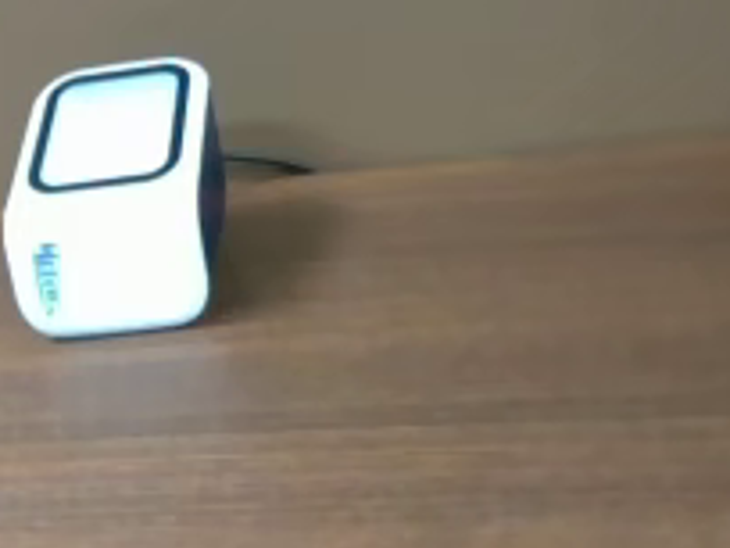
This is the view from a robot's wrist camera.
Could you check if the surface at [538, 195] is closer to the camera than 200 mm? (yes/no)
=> no
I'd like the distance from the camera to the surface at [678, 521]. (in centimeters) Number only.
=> 36.5
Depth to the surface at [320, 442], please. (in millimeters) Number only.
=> 427
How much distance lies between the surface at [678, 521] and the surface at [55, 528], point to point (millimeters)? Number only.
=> 207
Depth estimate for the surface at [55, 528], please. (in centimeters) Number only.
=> 40.4
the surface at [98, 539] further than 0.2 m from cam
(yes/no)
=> yes
